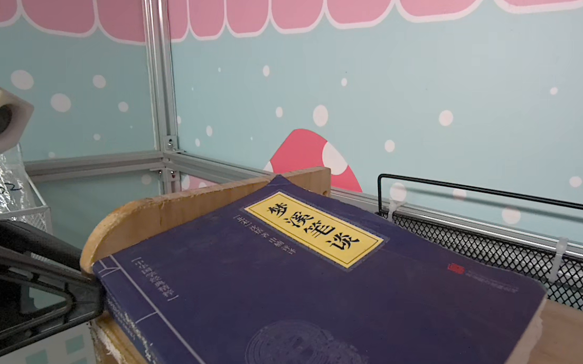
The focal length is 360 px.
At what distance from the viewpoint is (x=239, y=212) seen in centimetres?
23.6

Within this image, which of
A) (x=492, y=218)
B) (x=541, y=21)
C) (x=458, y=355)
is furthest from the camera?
(x=492, y=218)

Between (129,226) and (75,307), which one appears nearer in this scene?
(75,307)

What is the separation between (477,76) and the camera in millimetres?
358

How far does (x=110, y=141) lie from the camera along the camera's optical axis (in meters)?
0.721

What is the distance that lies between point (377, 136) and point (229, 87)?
0.308 meters

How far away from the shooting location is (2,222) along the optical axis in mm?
227

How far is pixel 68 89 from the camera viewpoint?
2.177 feet

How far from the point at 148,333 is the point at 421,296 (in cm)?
11.9

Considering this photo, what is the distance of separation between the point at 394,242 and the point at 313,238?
0.047 meters

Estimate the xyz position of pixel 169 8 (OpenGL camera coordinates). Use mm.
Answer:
(-229, 309, -735)

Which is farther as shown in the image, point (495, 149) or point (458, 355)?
point (495, 149)

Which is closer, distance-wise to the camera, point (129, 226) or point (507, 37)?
point (129, 226)

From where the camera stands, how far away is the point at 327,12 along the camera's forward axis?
19.08 inches

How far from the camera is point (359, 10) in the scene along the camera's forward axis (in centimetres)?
45.0

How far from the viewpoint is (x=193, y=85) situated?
2.348 ft

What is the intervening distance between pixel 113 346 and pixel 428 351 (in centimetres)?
15.5

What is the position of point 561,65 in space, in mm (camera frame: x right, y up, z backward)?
(246, 99, -305)

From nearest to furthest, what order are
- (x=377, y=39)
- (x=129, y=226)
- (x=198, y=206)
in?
(x=129, y=226)
(x=198, y=206)
(x=377, y=39)

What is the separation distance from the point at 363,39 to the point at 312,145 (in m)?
0.154

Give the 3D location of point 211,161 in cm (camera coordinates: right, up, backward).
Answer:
(-14.6, 3.3, -69.1)

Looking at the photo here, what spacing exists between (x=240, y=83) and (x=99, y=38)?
0.891 ft

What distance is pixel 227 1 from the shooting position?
24.32 inches
